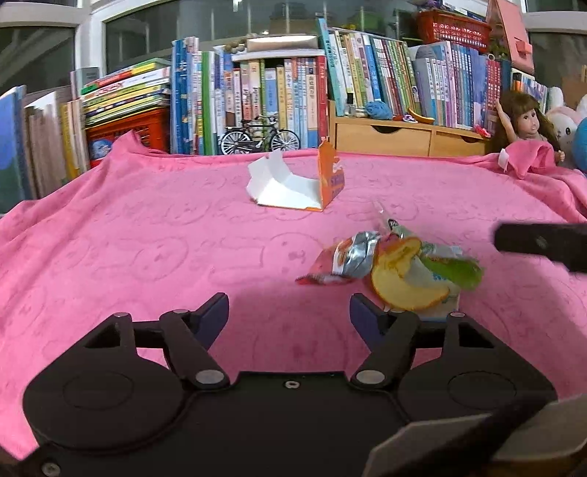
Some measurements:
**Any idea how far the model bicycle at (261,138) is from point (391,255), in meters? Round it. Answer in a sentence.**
The distance from the model bicycle at (261,138) to point (391,255) is 0.48 m.

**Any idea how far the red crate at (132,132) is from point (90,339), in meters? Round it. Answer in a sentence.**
The distance from the red crate at (132,132) to point (90,339) is 0.57 m.

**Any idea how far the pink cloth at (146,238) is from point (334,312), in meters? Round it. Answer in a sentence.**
The distance from the pink cloth at (146,238) to point (334,312) is 0.22 m.

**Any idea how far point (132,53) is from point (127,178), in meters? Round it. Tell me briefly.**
The distance from point (132,53) to point (127,178) is 0.63 m.

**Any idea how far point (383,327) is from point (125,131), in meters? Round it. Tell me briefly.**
The distance from point (383,327) to point (125,131) is 0.64 m.

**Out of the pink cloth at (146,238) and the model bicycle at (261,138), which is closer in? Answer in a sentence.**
Of the pink cloth at (146,238) and the model bicycle at (261,138), the shallower in depth is the pink cloth.

